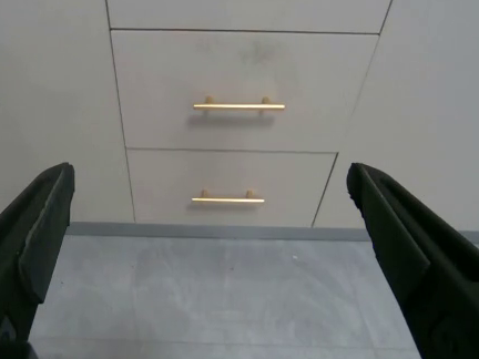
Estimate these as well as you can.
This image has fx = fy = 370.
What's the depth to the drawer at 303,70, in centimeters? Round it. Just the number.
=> 60
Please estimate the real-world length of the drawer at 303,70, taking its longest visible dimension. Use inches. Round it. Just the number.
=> 16
